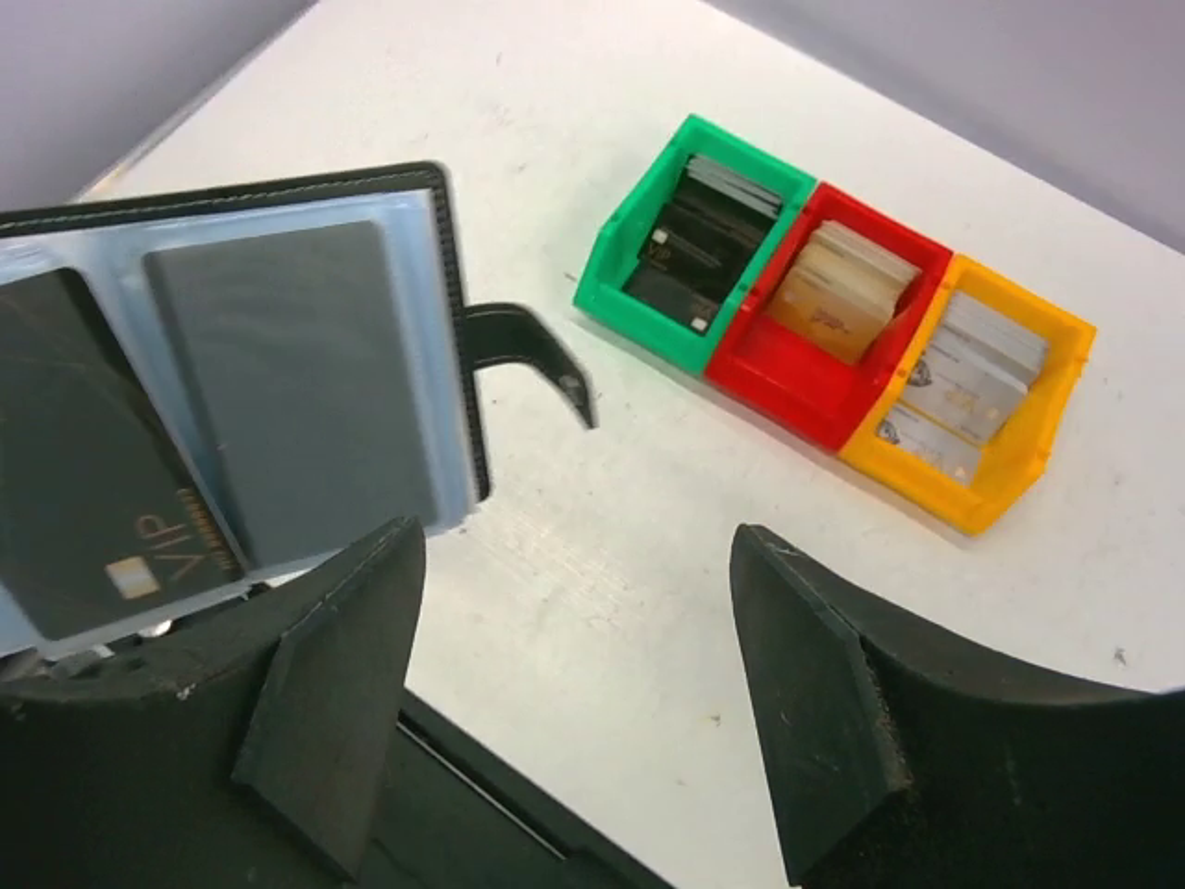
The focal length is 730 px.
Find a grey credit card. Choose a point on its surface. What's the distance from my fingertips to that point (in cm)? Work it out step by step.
Where the fingertips would meet: pixel (574, 533), depth ≈ 14.9 cm
Grey credit card: pixel (282, 325), depth ≈ 17.5 cm
Forward = object depth - fingertip depth = 17.5 - 14.9 = 2.6 cm
Right of the fingertips ≈ -7.1 cm
Down from the fingertips ≈ -4.7 cm
Total distance = √(forward² + right² + down²) = √(2.6² + (-7.1)² + (-4.7)²) = 8.9 cm
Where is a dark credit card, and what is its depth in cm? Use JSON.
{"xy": [108, 532], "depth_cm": 17.6}
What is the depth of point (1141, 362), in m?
0.630
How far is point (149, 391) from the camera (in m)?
0.167
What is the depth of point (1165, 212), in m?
0.659
